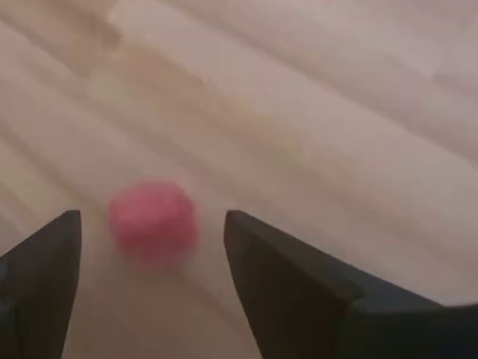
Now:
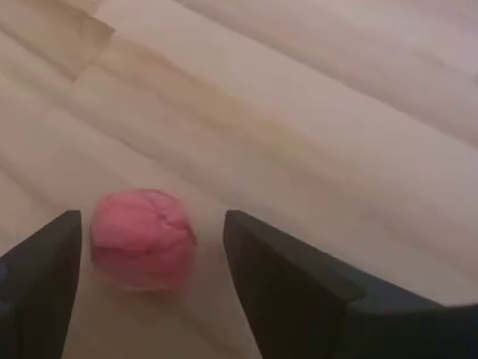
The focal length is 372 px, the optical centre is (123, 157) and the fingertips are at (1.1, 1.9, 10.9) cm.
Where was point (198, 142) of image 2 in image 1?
[203, 139]
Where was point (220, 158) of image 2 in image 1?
[223, 155]
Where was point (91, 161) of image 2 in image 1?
[108, 153]
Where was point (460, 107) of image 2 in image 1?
[424, 109]
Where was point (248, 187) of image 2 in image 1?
[248, 181]
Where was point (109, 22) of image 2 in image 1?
[119, 26]
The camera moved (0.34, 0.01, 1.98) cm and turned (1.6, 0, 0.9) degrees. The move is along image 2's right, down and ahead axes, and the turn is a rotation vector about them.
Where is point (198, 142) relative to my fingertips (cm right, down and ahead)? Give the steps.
Same point in image 1: (203, 139)
Lens distortion: small
Without the rotation = (203, 139) rotated by (-1.6, 0, -0.9) degrees = (203, 148)
Shift in y = 148 - 142 = 6 px, too small to triangulate
Depth: about 12.4 cm
Right of the camera = (x - centre x) * depth / focal length = (198 - 123) * 12.4 / 372 = 2.5 cm
Down from the camera = (y - centre y) * depth / focal length = (142 - 157) * 12.4 / 372 = -0.5 cm
Offset = (right, down, depth) - fingertips = (2.5, -0.5, 12.4) - (1.1, 1.9, 10.9) = (1.4, -2.4, 1.5) cm
Would the fingertips close on that exact spot? no
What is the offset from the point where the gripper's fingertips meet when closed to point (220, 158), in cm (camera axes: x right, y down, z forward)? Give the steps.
Same point in image 1: (223, 155)
Lens distortion: small
Without the rotation = (223, 155) rotated by (-1.6, 0, -0.9) degrees = (223, 164)
Shift in y = 164 - 158 = 6 px, too small to triangulate
Depth: about 12.1 cm
Right of the camera = (x - centre x) * depth / focal length = (220 - 123) * 12.1 / 372 = 3.2 cm
Down from the camera = (y - centre y) * depth / focal length = (158 - 157) * 12.1 / 372 = 0.0 cm
Offset = (right, down, depth) - fingertips = (3.2, 0.0, 12.1) - (1.1, 1.9, 10.9) = (2.1, -1.9, 1.2) cm
Would the fingertips close on that exact spot? no
